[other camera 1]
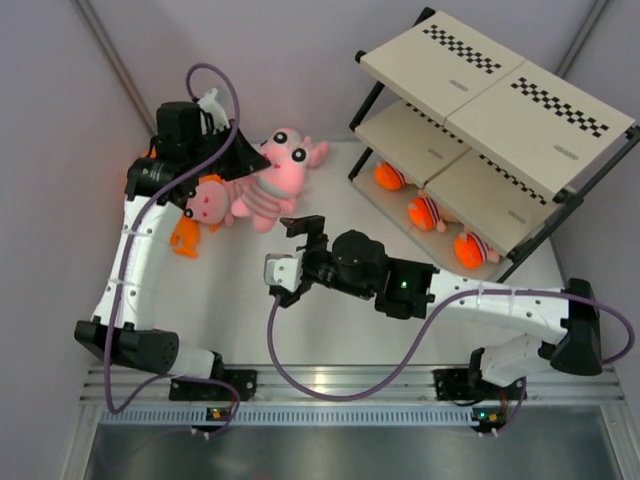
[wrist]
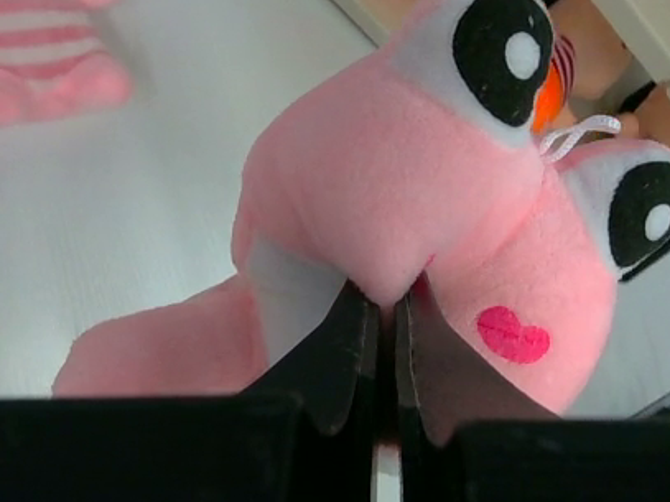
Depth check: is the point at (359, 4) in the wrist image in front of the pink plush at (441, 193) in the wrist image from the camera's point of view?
no
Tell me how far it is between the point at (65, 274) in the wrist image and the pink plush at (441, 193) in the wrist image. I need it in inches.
approx. 14.7 inches
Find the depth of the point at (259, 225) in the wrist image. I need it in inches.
approx. 5.6 inches
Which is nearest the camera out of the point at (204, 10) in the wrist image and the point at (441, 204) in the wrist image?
the point at (441, 204) in the wrist image
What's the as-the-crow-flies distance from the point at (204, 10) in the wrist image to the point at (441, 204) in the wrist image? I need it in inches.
approx. 16.4 inches
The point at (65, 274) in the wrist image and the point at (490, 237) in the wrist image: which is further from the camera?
the point at (65, 274) in the wrist image
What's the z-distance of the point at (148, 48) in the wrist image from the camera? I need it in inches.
approx. 18.3 inches
